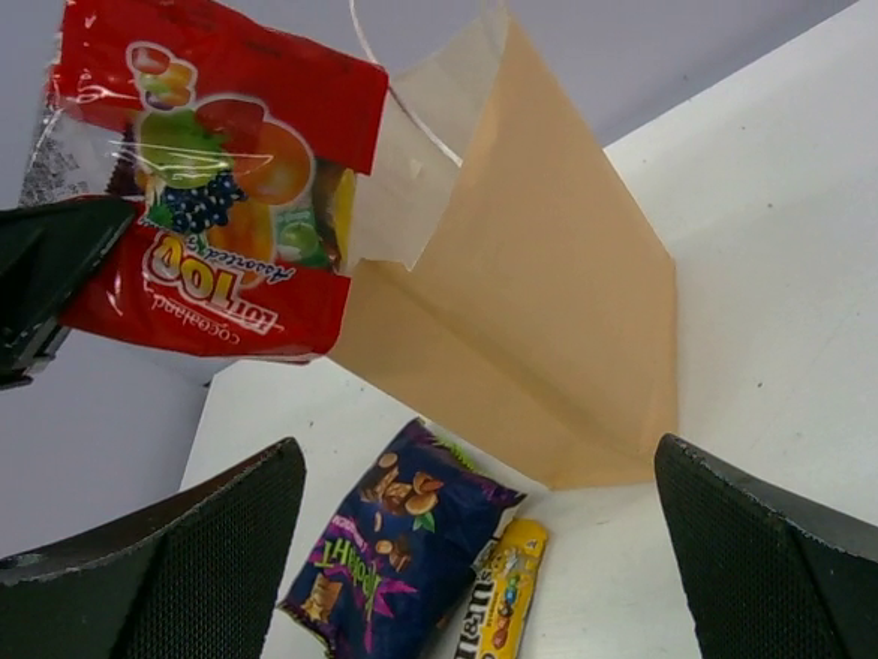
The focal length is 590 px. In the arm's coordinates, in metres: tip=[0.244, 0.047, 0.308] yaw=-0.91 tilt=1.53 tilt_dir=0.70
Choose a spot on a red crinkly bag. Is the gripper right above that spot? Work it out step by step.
Red crinkly bag: pixel (231, 126)
Where the gripper would land: (796, 642)
Error right in the image: about -0.094 m
Error up in the image: about 0.162 m
Image right, in the arm's axes = (cos(yaw), sin(yaw)) = (cos(-0.91), sin(-0.91)) = (0.614, -0.790)
Image up, in the arm's axes = (-sin(yaw), cos(yaw)) = (0.790, 0.614)
Move = error right * image right + error up * image up = -0.094 * (0.614, -0.790) + 0.162 * (0.790, 0.614) = (0.070, 0.174) m
New position = tip + move = (0.244, 0.047) + (0.070, 0.174) = (0.314, 0.221) m
Length of the move = sqrt(0.070^2 + 0.174^2) = 0.188 m
Lined up (within 0.02 m)? 0.188 >= 0.02, so no
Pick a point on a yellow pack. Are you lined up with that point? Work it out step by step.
Yellow pack: pixel (505, 584)
Where the gripper would land: (796, 642)
Error right in the image: about -0.191 m
Error up in the image: about 0.062 m
Image right, in the arm's axes = (cos(yaw), sin(yaw)) = (cos(-0.91), sin(-0.91)) = (0.614, -0.790)
Image up, in the arm's axes = (-sin(yaw), cos(yaw)) = (0.790, 0.614)
Move = error right * image right + error up * image up = -0.191 * (0.614, -0.790) + 0.062 * (0.790, 0.614) = (-0.068, 0.189) m
New position = tip + move = (0.244, 0.047) + (-0.068, 0.189) = (0.176, 0.236) m
Length of the move = sqrt((-0.068)^2 + 0.189^2) = 0.201 m
Lined up (within 0.02 m)? 0.201 >= 0.02, so no
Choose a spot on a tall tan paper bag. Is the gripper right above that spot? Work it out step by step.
Tall tan paper bag: pixel (525, 336)
Where the gripper would land: (796, 642)
Error right in the image: about -0.053 m
Error up in the image: about 0.130 m
Image right, in the arm's axes = (cos(yaw), sin(yaw)) = (cos(-0.91), sin(-0.91)) = (0.614, -0.790)
Image up, in the arm's axes = (-sin(yaw), cos(yaw)) = (0.790, 0.614)
Move = error right * image right + error up * image up = -0.053 * (0.614, -0.790) + 0.130 * (0.790, 0.614) = (0.070, 0.122) m
New position = tip + move = (0.244, 0.047) + (0.070, 0.122) = (0.314, 0.169) m
Length of the move = sqrt(0.070^2 + 0.122^2) = 0.141 m
Lined up (within 0.02 m)? 0.141 >= 0.02, so no
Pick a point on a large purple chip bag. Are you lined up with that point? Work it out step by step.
Large purple chip bag: pixel (391, 562)
Where the gripper would land: (796, 642)
Error right in the image: about -0.259 m
Error up in the image: about 0.079 m
Image right, in the arm's axes = (cos(yaw), sin(yaw)) = (cos(-0.91), sin(-0.91)) = (0.614, -0.790)
Image up, in the arm's axes = (-sin(yaw), cos(yaw)) = (0.790, 0.614)
Move = error right * image right + error up * image up = -0.259 * (0.614, -0.790) + 0.079 * (0.790, 0.614) = (-0.097, 0.253) m
New position = tip + move = (0.244, 0.047) + (-0.097, 0.253) = (0.147, 0.300) m
Length of the move = sqrt((-0.097)^2 + 0.253^2) = 0.271 m
Lined up (within 0.02 m)? 0.271 >= 0.02, so no
